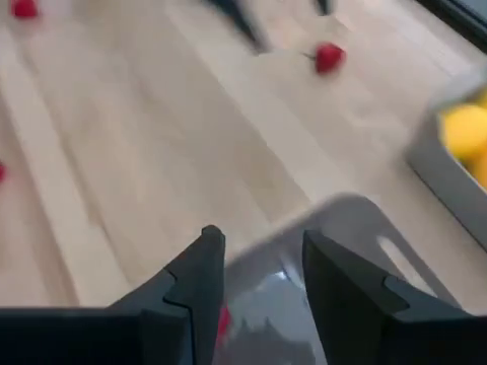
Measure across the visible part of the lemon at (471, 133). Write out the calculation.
Physical size ≈ 4.7 cm
Opposite edges: (454, 107), (483, 150)
Size in the image = √((483 − 454)² + (150 − 107)²) = 52 px
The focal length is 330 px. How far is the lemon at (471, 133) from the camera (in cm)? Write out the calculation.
Distance = focal length × physical size ÷ size in the image = 330 × 4.7 ÷ 52 = 29.8 cm
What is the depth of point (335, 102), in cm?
37.8
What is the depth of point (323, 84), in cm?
39.0
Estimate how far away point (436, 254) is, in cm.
29.8
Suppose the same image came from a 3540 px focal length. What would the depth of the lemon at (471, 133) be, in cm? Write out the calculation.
Distance = focal length × physical size ÷ size in the image = 3540 × 4.7 ÷ 52 = 320.0 cm
